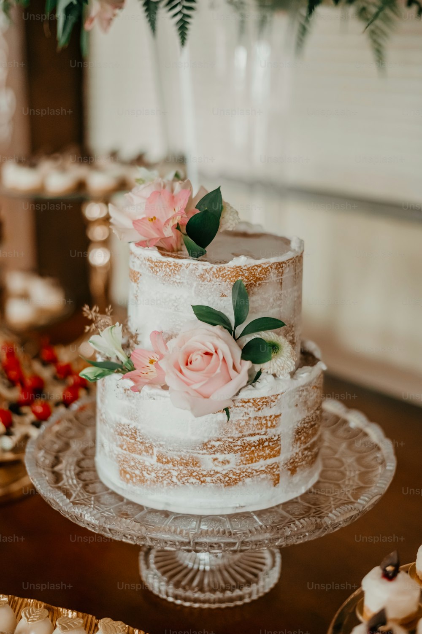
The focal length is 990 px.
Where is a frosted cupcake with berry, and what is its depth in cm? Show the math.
Location: (390, 592)
Edges: (380, 565), (404, 622)
Apparent size = sqrt((404 - 380)**2 + (622 - 565)**2) = 62 px
Physical size ~ 4.4 cm
Depth = focal length * physical size / apparent size = 990 * 4.4 / 62 = 70.3 cm
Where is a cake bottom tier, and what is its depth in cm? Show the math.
Location: (212, 445)
Edges: (96, 454), (318, 437)
Apparent size = sqrt((318 - 96)**2 + (454 - 437)**2) = 223 px
Physical size ~ 17.6 cm
Depth = focal length * physical size / apparent size = 990 * 17.6 / 223 = 78.1 cm
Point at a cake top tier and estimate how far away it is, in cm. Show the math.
Location: (244, 247)
Edges: (134, 251), (302, 244)
Apparent size = sqrt((302 - 134)**2 + (251 - 244)**2) = 168 px
Physical size ~ 13.7 cm
Depth = focal length * physical size / apparent size = 990 * 13.7 / 168 = 80.7 cm
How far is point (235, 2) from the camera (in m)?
1.066
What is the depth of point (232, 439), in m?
0.761
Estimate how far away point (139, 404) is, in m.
0.773
